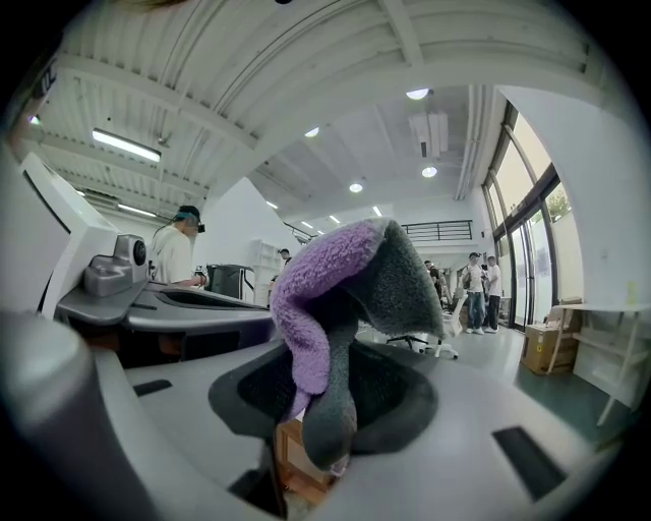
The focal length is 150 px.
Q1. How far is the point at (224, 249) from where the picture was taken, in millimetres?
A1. Looks like 2996 mm.

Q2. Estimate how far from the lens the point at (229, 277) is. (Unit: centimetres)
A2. Somewhere near 229.4 cm.

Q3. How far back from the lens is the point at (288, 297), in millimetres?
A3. 76 mm or so.

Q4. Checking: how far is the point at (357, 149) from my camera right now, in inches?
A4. It's 152.0 in away.

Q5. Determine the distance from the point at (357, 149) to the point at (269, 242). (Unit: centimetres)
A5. Approximately 380.5 cm.

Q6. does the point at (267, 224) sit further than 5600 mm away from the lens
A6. nope

